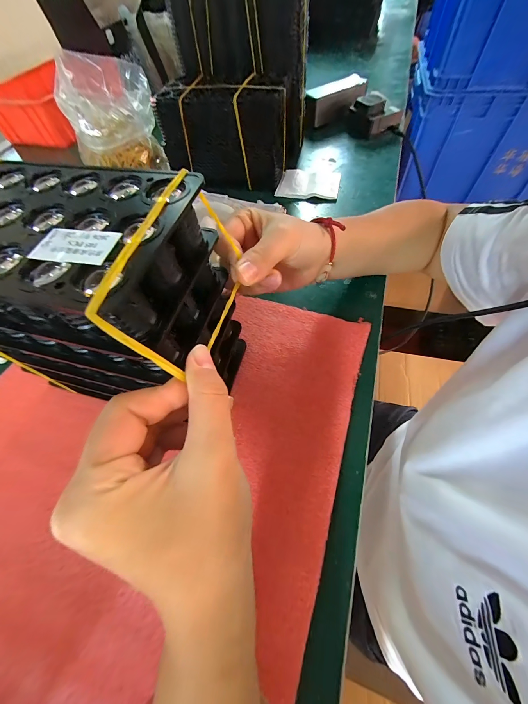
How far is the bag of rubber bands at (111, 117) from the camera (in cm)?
44.4
